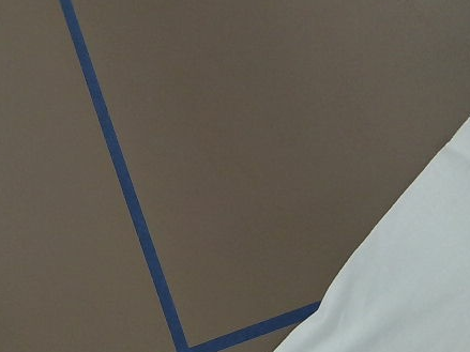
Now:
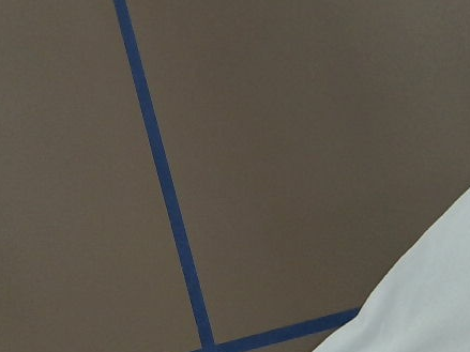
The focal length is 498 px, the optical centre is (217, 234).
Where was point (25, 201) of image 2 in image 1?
[2, 229]
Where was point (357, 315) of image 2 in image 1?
[318, 308]
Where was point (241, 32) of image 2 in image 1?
[190, 54]
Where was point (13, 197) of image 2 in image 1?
out of view
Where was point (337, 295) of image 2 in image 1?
[298, 291]
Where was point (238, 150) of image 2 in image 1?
[196, 164]
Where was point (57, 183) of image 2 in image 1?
[30, 210]
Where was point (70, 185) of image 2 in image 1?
[42, 211]
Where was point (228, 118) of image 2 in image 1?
[184, 135]
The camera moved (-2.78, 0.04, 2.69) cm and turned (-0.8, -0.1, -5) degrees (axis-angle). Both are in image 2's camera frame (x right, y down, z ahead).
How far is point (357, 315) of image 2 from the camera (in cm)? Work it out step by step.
Same point in image 1: (318, 308)
Lens distortion: small
Without the rotation = (318, 308) rotated by (0.8, 0.1, 5) degrees = (312, 309)
Shift in x = 312 - 357 = -45 px
Pixels from centre = 312 - 217 = 95 px
Depth = (focal length * move right - pixels from centre * move ahead) / shift = (498 * (-2.78) - 95 * 2.69) / (-45) = (-1384.44 - 255.55) / (-45) = -1639.99 / (-45) = 36.4 cm
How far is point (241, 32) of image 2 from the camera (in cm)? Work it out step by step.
Same point in image 1: (190, 54)
Lens distortion: small
Without the rotation = (190, 54) rotated by (0.8, 0.1, 5) degrees = (207, 44)
Shift in x = 207 - 241 = -34 px
Pixels from centre = 207 - 217 = -10 px
Depth = (focal length * move right - pixels from centre * move ahead) / shift = (498 * (-2.78) - (-10) * 2.69) / (-34) = (-1384.44 - (-26.9)) / (-34) = -1357.54 / (-34) = 39.9 cm
